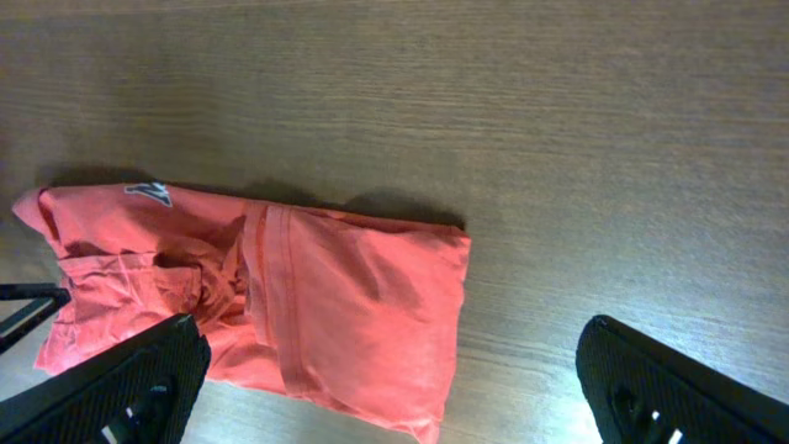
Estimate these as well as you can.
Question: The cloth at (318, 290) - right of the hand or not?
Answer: no

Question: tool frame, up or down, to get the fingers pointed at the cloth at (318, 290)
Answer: Down.

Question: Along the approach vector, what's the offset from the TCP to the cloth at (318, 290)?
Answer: Approximately 19 centimeters.

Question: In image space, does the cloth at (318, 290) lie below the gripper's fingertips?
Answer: No.

